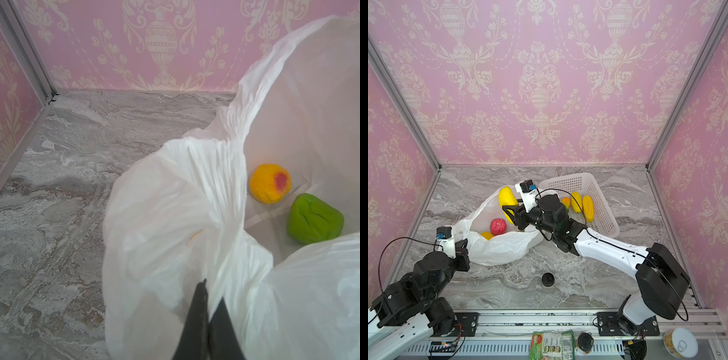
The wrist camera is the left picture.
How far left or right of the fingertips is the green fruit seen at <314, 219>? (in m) 0.150 to the right
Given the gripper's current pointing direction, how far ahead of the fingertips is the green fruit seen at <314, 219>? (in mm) 163
